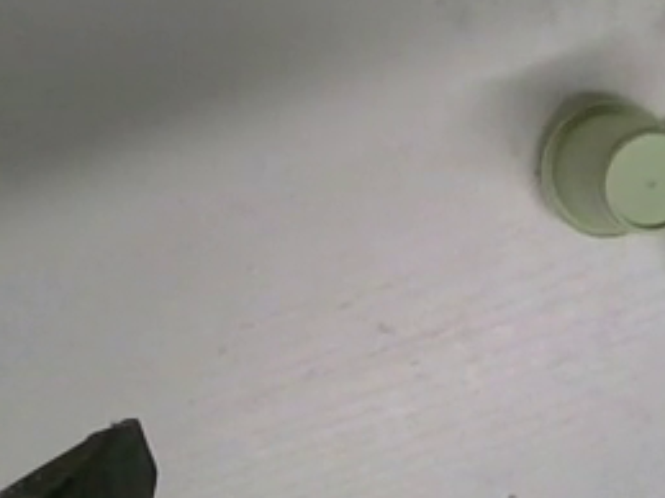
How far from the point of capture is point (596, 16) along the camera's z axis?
26.8 centimetres

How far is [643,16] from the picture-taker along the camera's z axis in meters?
0.27

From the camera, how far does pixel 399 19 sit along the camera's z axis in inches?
10.40

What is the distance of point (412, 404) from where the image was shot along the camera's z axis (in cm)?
28.7

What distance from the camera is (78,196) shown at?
0.27 meters

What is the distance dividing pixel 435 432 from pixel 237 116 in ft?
0.35

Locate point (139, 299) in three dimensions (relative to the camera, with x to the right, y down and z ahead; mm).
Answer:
(-52, 14, 274)

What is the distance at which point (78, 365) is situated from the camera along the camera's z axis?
0.28 meters

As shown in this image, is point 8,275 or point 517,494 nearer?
point 8,275

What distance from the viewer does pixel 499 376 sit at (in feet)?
0.94

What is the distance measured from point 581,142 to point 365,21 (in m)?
0.06

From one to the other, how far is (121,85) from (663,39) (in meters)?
0.14

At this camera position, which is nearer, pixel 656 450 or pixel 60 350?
pixel 60 350

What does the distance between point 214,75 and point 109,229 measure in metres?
0.05

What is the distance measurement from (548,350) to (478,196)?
0.164 ft

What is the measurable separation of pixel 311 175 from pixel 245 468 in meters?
0.09

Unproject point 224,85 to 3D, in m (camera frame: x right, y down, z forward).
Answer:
(-0.028, -0.042, 0.264)

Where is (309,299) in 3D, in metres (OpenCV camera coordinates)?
(-0.006, 0.014, 0.278)

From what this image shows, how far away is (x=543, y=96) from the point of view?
10.70 inches

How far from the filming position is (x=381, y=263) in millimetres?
277

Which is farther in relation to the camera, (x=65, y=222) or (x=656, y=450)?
(x=656, y=450)
